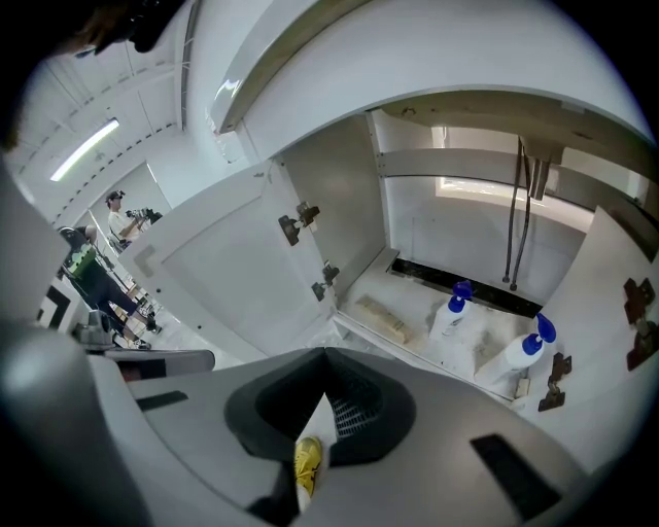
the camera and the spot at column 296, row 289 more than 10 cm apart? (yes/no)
Yes
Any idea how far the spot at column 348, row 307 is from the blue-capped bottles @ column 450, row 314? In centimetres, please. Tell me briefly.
Somewhere around 29.0 cm.
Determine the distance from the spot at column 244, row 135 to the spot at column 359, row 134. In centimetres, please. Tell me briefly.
approx 34.7 cm
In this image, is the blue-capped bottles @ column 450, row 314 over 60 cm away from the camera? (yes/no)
No
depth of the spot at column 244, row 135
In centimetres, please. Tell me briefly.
Depth: 20.6 cm.
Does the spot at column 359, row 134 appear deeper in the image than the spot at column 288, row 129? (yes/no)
Yes
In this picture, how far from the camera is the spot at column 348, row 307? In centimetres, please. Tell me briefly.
Its depth is about 48.5 cm.
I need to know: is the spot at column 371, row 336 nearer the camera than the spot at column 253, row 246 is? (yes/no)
No
